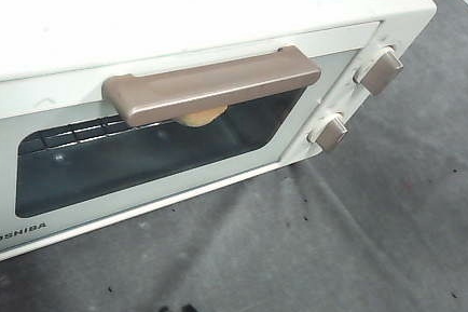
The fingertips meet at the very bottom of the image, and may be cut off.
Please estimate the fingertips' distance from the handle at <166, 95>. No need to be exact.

0.15 meters.

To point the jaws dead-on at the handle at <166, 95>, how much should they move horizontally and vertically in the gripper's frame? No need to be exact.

0.01 meters to the left; 0.04 meters up.

